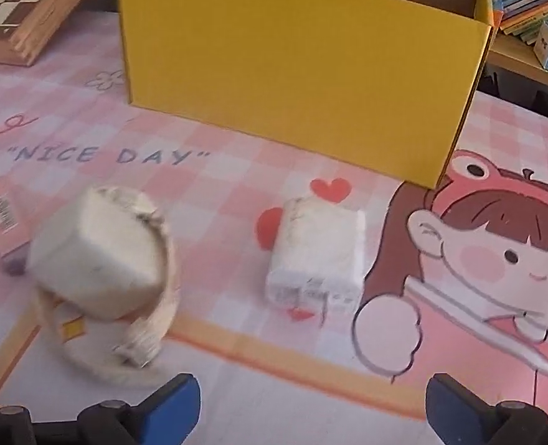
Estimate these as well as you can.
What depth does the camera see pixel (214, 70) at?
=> Roughly 299 mm.
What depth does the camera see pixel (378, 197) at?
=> Roughly 286 mm.
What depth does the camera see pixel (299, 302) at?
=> Roughly 218 mm.
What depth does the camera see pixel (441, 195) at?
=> Roughly 292 mm.
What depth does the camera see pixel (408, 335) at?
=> Roughly 214 mm.
